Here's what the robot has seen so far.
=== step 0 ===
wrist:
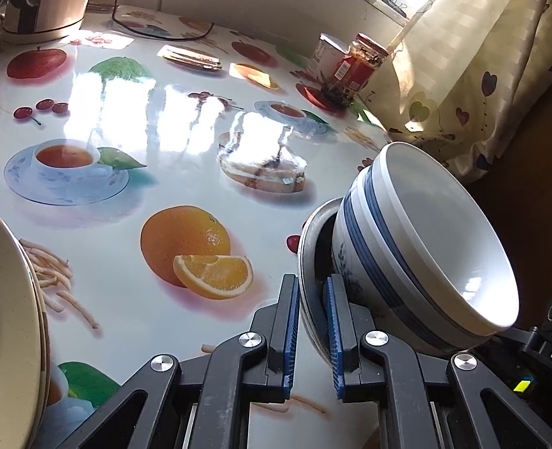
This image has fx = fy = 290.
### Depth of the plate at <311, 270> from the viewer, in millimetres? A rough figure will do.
The depth is 122 millimeters.

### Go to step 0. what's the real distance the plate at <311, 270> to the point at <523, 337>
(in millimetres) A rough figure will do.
They're about 137 millimeters apart.

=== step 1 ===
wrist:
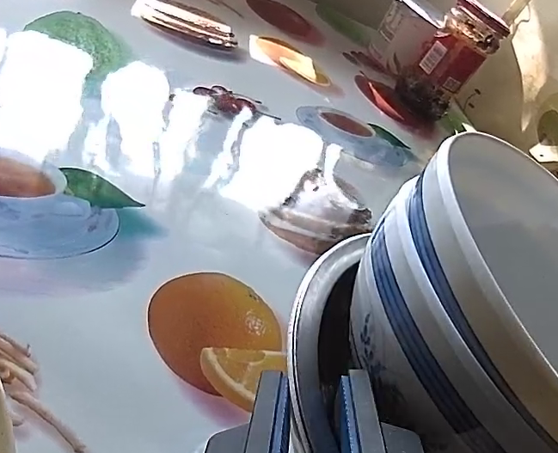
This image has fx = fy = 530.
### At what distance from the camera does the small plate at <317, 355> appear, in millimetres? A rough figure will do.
Depth: 121 millimeters.

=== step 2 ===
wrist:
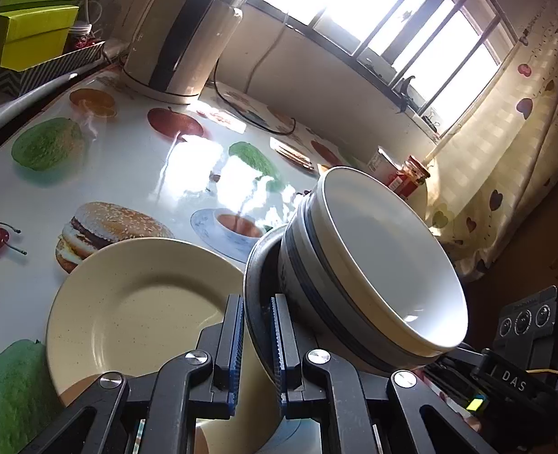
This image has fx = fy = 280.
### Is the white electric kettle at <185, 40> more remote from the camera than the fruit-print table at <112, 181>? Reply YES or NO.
YES.

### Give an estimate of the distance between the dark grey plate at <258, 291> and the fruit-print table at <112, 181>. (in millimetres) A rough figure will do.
It comes to 186 millimeters.

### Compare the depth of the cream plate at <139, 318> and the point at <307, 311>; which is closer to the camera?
The point at <307, 311> sits closer.

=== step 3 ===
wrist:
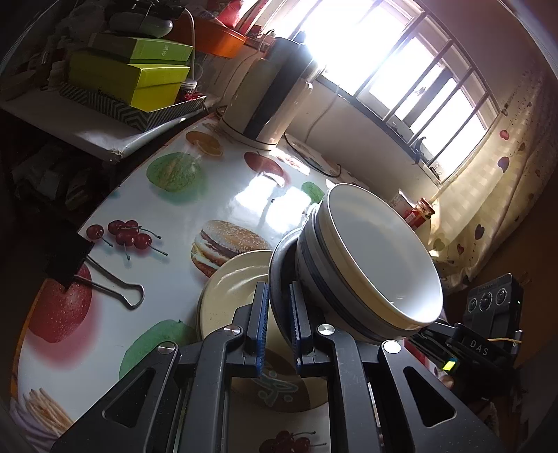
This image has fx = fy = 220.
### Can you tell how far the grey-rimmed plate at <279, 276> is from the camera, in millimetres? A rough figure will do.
About 123 millimeters from the camera.

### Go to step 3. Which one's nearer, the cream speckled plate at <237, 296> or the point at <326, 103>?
The cream speckled plate at <237, 296> is closer to the camera.

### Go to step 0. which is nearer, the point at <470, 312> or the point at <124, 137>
The point at <470, 312>, I think.

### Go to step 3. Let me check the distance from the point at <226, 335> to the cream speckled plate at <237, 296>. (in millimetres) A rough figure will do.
Looks like 93 millimeters.

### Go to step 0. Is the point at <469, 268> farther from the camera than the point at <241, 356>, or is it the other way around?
The point at <469, 268>, by depth.

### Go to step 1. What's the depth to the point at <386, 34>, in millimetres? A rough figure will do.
The camera is 582 millimeters from the point at <386, 34>.

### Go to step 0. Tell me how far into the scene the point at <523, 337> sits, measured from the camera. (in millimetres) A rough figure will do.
That's 112 millimeters.

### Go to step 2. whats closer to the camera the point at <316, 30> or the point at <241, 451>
The point at <241, 451>, I think.

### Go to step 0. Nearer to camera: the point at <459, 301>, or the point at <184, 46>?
It's the point at <459, 301>.

